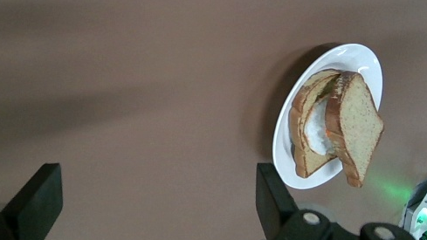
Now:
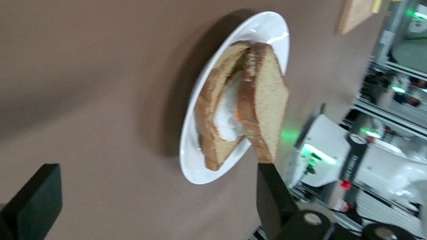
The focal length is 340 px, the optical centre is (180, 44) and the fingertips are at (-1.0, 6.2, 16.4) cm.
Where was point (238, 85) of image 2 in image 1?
[327, 102]
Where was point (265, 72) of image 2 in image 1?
[352, 95]
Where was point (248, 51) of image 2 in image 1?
[338, 76]
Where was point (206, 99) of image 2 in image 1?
[298, 110]
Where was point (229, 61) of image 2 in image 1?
[319, 81]
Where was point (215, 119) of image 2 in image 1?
[305, 129]
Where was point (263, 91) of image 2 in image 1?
[349, 110]
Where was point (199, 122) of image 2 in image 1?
[292, 131]
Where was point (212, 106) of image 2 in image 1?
[303, 118]
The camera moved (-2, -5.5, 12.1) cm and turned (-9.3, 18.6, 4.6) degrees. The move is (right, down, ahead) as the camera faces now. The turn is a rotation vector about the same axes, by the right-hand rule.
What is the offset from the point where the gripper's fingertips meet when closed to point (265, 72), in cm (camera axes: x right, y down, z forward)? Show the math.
Same point in image 1: (352, 95)
Lens distortion: small
Without the rotation = (352, 95) rotated by (9.3, -18.6, -4.6) degrees = (229, 28)
Disparity in y = 28 - 72 = -44 px
Pixels from centre = 28 - 44 = -16 px
Depth = (focal length * move down - pixels from centre * move ahead) / disparity = (340 * (-5.5) - (-16) * 12.1) / (-44) = (-1870 - (-193.6)) / (-44) = -1676.4 / (-44) = 38.1 cm
Right of the camera = (x - centre x) * depth / focal length = (265 - 180) * 38.1 / 340 = 9.5 cm
Down from the camera = (y - centre y) * depth / focal length = (72 - 44) * 38.1 / 340 = 3.1 cm
Offset = (right, down, depth) - fingertips = (9.5, 3.1, 38.1) - (-1.0, 6.2, 16.4) = (10.5, -3.1, 21.7) cm
Would the fingertips close on that exact spot? no
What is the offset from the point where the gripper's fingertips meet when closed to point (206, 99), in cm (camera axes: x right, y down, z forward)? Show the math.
Same point in image 1: (298, 110)
Lens distortion: small
Without the rotation = (298, 110) rotated by (9.3, -18.6, -4.6) degrees = (185, 47)
Disparity in y = 47 - 99 = -52 px
Pixels from centre = 47 - 44 = 3 px
Depth = (focal length * move down - pixels from centre * move ahead) / disparity = (340 * (-5.5) - 3 * 12.1) / (-52) = (-1870 - 36.3) / (-52) = -1906.3 / (-52) = 36.7 cm
Right of the camera = (x - centre x) * depth / focal length = (206 - 180) * 36.7 / 340 = 2.8 cm
Down from the camera = (y - centre y) * depth / focal length = (99 - 44) * 36.7 / 340 = 5.9 cm
Offset = (right, down, depth) - fingertips = (2.8, 5.9, 36.7) - (-1.0, 6.2, 16.4) = (3.8, -0.3, 20.3) cm
Would the fingertips close on that exact spot? no
